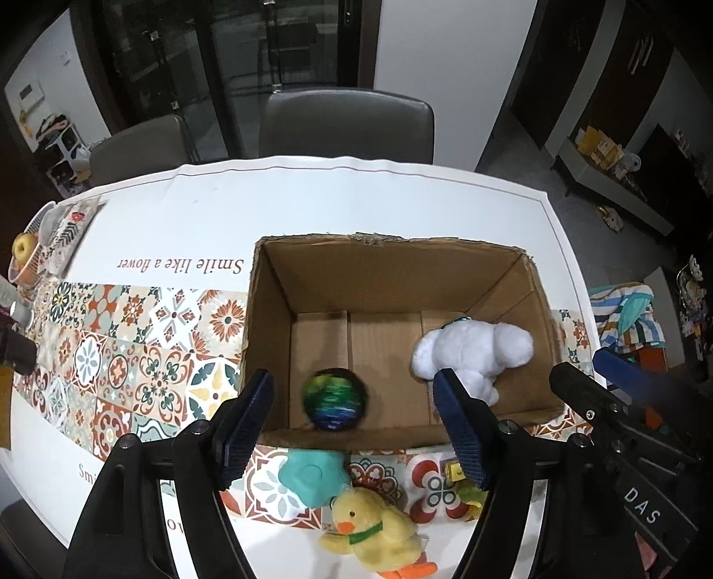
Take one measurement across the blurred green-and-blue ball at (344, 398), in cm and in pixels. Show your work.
Actual size ≈ 6.2 cm
Opposite edges: (302, 404), (368, 395)
Apparent size = √((368 − 302)² + (404 − 395)²) = 67 px
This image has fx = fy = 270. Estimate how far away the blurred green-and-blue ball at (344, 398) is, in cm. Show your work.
Distance = focal length × actual size ÷ apparent size = 270 × 6.2 ÷ 67 = 25.0 cm
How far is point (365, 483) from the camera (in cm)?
25.3
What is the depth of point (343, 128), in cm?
49.5
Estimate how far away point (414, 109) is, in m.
0.462
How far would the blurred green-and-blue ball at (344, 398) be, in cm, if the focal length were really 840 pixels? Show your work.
Distance = focal length × actual size ÷ apparent size = 840 × 6.2 ÷ 67 = 77.7 cm
